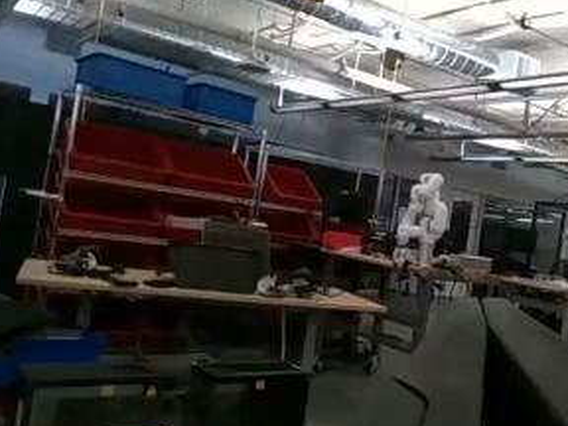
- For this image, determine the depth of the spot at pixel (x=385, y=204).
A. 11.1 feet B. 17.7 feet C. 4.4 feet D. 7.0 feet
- B. 17.7 feet
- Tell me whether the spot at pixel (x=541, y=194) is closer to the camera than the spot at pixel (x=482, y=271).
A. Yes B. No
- B. No
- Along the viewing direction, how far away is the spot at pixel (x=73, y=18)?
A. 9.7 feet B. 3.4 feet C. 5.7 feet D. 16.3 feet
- D. 16.3 feet
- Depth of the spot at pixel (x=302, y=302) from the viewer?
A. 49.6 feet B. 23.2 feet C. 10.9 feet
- C. 10.9 feet
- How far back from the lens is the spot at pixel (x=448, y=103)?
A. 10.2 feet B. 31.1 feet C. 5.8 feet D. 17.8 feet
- D. 17.8 feet
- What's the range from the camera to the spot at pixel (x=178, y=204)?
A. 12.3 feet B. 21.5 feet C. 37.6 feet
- A. 12.3 feet
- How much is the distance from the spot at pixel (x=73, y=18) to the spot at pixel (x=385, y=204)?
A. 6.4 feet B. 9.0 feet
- B. 9.0 feet
